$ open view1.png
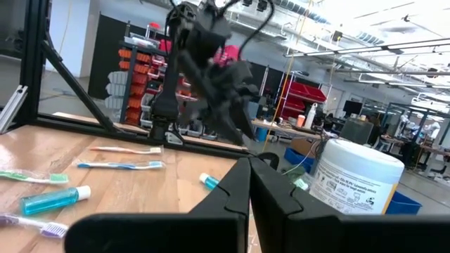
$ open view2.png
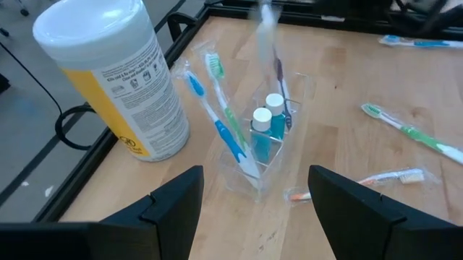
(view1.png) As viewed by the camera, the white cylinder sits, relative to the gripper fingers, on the right.
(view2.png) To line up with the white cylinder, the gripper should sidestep left.
